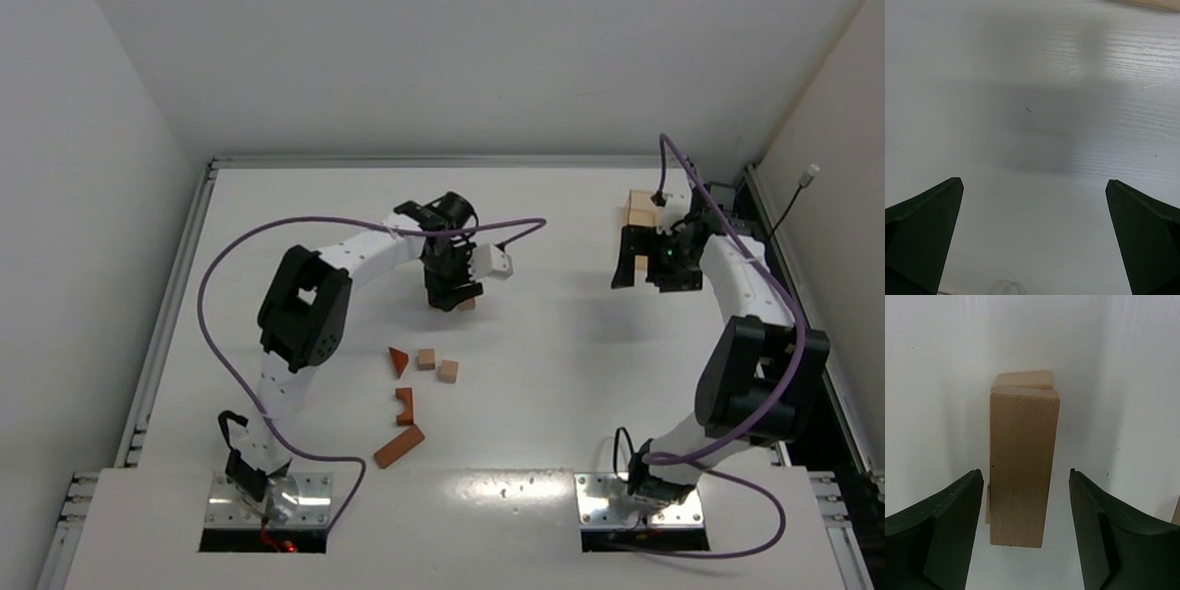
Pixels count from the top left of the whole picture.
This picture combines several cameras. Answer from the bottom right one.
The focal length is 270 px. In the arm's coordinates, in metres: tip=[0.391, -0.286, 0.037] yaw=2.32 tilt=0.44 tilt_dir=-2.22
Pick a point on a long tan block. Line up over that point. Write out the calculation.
Long tan block: pixel (1024, 464)
Going straight down, the gripper lands at: (1024, 476)
Offset right in the picture ≈ 0.002 m
Offset up in the picture ≈ 0.018 m
Picture right, in the arm's axes = (cos(yaw), sin(yaw)) = (cos(2.32), sin(2.32)) = (-0.681, 0.732)
Picture up, in the arm's axes = (-sin(yaw), cos(yaw)) = (-0.732, -0.681)
Move = offset right · picture right + offset up · picture up = 0.002 · (-0.681, 0.732) + 0.018 · (-0.732, -0.681) = (-0.015, -0.011) m
New position = tip + move = (0.391, -0.286) + (-0.015, -0.011) = (0.376, -0.297) m
Length of the move = √((-0.015)² + (-0.011)²) = 0.019 m
Already lined up (within 0.02 m)? 0.019 < 0.02, so yes
